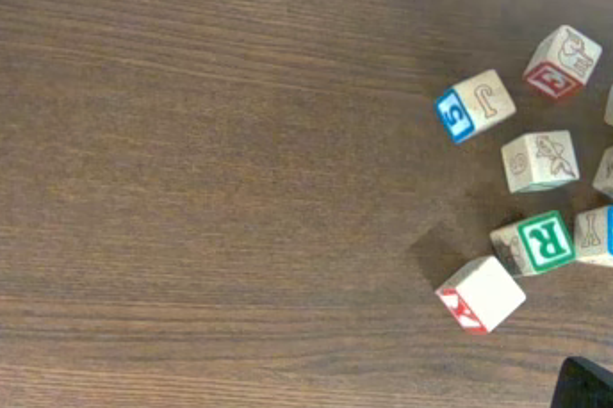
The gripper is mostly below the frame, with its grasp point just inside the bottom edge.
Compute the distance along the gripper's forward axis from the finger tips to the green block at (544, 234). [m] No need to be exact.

It's 0.22 m.

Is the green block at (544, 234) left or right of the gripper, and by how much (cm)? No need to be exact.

Roughly 16 cm to the right.

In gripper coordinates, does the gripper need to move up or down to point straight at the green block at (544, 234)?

Shift down.

